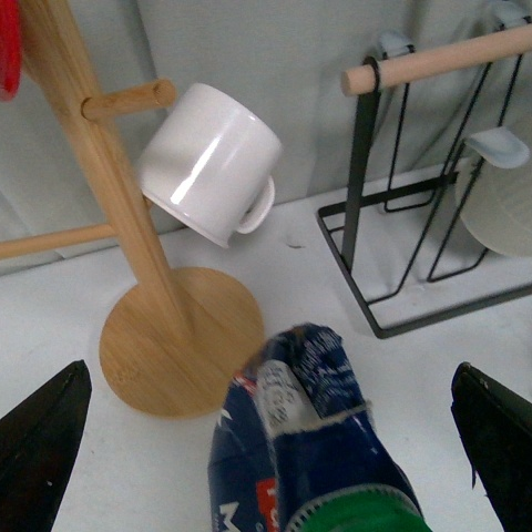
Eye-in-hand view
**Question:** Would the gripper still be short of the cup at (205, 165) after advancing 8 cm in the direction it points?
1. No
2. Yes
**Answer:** 2.

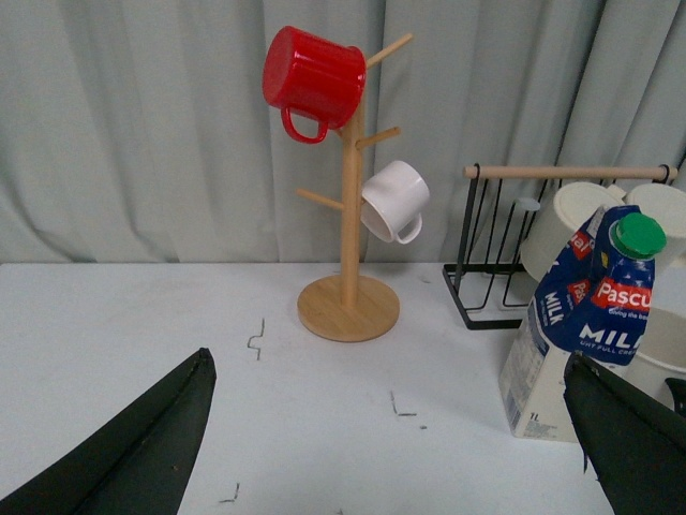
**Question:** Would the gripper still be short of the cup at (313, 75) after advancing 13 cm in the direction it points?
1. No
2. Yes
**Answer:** 2.

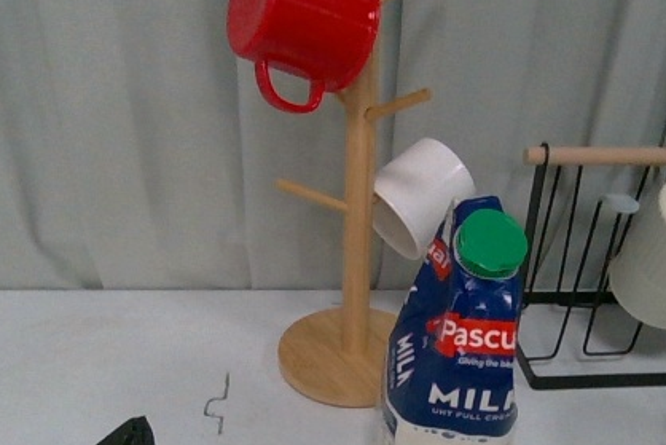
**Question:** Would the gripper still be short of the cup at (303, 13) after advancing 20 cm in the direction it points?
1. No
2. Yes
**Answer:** 2.

